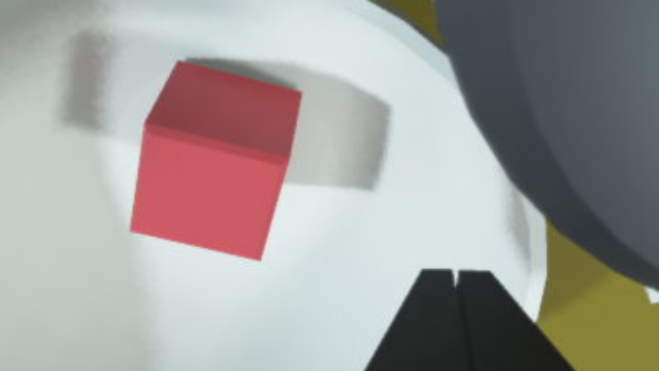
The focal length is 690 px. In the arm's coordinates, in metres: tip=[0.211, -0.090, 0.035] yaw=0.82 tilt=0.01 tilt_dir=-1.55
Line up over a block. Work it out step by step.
Block: pixel (213, 160)
Where the gripper would land: (435, 136)
Offset right in the picture ≈ -0.047 m
Offset up in the picture ≈ 0.004 m
Picture right, in the arm's axes = (cos(yaw), sin(yaw)) = (cos(0.82), sin(0.82)) = (0.682, 0.731)
Picture up, in the arm's axes = (-sin(yaw), cos(yaw)) = (-0.731, 0.682)
Move = offset right × picture right + offset up × picture up = -0.047 × (0.682, 0.731) + 0.004 × (-0.731, 0.682) = (-0.035, -0.032) m
New position = tip + move = (0.211, -0.090) + (-0.035, -0.032) = (0.176, -0.122) m
Length of the move = √((-0.035)² + (-0.032)²) = 0.047 m
Lined up to begin with (within 0.02 m)? 0.047 ≥ 0.02, so no
